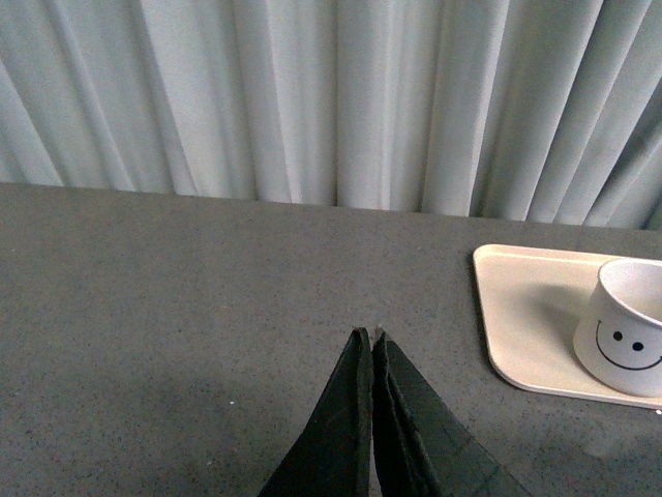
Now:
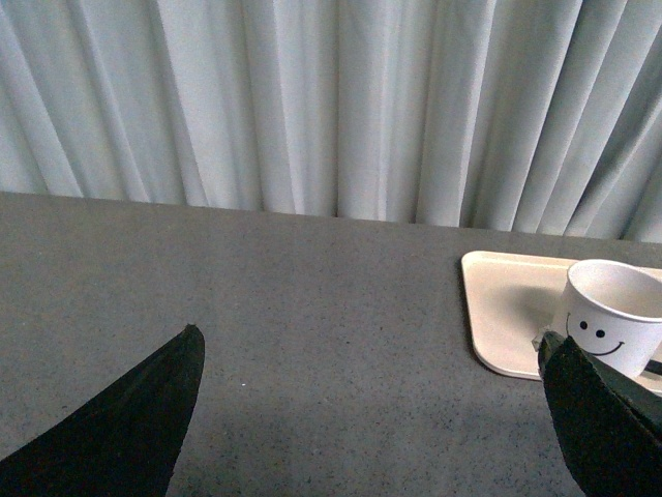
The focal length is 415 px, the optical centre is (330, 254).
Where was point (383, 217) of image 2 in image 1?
[386, 204]
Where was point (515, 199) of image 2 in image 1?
[531, 186]
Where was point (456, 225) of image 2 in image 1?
[466, 213]
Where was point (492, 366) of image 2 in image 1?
[511, 379]
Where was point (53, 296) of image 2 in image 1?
[24, 299]
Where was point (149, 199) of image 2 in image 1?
[133, 185]
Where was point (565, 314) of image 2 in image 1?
[595, 321]
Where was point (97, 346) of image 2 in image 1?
[70, 357]
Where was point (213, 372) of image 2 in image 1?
[198, 388]
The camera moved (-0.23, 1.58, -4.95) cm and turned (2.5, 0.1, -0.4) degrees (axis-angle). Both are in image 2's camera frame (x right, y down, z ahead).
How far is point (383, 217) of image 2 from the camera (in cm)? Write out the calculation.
Match in image 1: (386, 204)
Lens distortion: small
With the camera's turn undone = (386, 204) rotated by (-2.5, -0.1, 0.4) degrees = (385, 223)
Parallax in y = 223 - 217 = 6 px, too small to triangulate
Estimated depth ≈ 69.1 cm
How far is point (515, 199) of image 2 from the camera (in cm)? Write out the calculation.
Match in image 1: (531, 186)
Lens distortion: small
With the camera's turn undone = (531, 186) rotated by (-2.5, -0.1, 0.4) degrees = (529, 206)
Parallax in x = 529 - 515 = 14 px
Pixels from centre = 529 - 330 = 199 px
Depth = (focal length × move right - pixels from centre × move ahead) / parallax = (415 × (-0.23) - 199 × (-4.95)) / 14 = (-95.45 - (-985.05)) / 14 = 889.6 / 14 = 63.5 cm
